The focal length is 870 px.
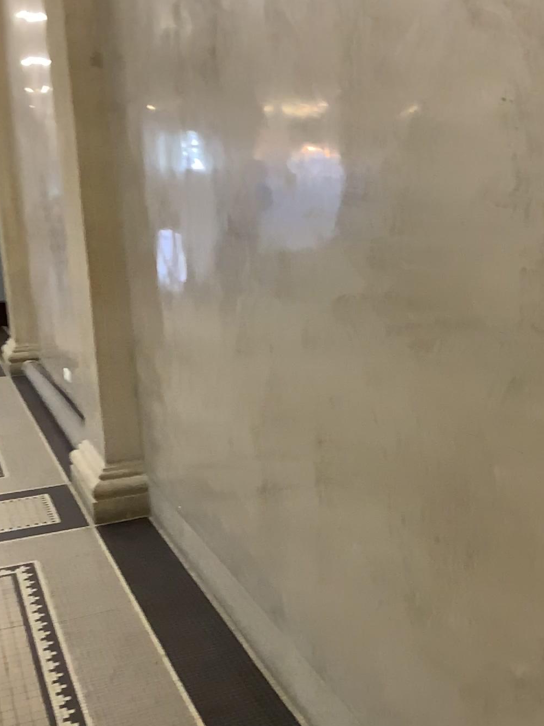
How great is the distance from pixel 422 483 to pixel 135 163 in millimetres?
2485

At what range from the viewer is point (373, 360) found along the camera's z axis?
75.0 inches

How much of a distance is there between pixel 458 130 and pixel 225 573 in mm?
2112

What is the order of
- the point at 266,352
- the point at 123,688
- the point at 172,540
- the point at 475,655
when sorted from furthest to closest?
the point at 172,540, the point at 123,688, the point at 266,352, the point at 475,655

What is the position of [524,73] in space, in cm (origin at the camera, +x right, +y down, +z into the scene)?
(38, -44, 133)

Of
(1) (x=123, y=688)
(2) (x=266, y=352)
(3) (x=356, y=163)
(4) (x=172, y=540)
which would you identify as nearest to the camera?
(3) (x=356, y=163)

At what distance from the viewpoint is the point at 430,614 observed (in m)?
1.79

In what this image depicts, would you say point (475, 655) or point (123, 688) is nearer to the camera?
point (475, 655)

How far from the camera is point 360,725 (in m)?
2.19

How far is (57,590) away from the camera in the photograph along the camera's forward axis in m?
3.54

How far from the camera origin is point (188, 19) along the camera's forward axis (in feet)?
9.22

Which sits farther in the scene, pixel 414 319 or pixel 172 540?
pixel 172 540

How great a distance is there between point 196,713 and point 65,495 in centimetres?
222

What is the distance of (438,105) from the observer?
61.6 inches

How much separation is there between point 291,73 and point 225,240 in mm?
713

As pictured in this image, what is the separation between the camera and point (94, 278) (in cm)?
424

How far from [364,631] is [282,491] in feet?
1.73

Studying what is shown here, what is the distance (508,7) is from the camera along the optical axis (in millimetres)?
1354

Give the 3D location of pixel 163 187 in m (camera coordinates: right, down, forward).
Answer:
(-0.40, -0.65, 3.29)

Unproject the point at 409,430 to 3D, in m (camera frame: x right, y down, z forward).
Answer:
(0.28, 0.14, 1.78)

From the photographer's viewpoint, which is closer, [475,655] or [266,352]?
[475,655]

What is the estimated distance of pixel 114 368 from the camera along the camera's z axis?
4236 millimetres

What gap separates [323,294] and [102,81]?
7.99 ft
